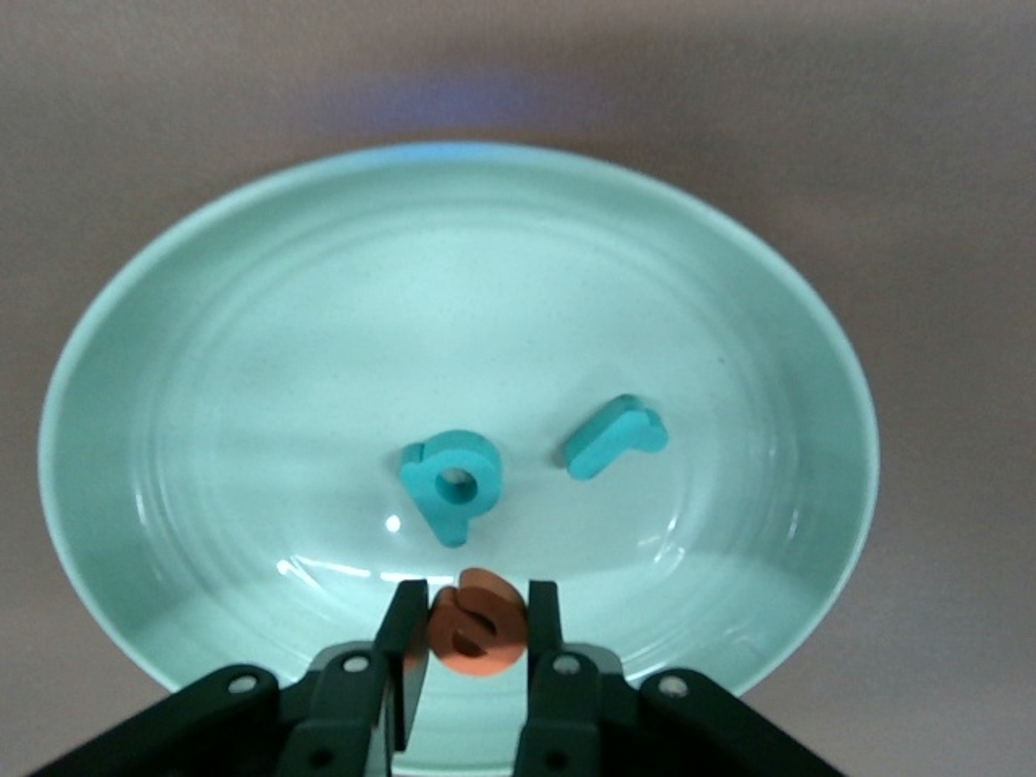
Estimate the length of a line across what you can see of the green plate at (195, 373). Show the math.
Real size ≈ 17.9 cm
Edge pixels: (44, 414), (875, 419)
Size in pixels = √((875 − 44)² + (419 − 414)²) = 831 px
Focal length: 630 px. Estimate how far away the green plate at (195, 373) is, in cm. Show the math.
Depth = focal length × real size / size in pixels = 630 × 17.9 / 831 = 13.6 cm
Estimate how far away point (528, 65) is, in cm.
12.4
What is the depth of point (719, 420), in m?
0.16
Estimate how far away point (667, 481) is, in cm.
17.4
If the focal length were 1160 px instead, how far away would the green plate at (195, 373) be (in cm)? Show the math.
Depth = focal length × real size / size in pixels = 1160 × 17.9 / 831 = 25.0 cm
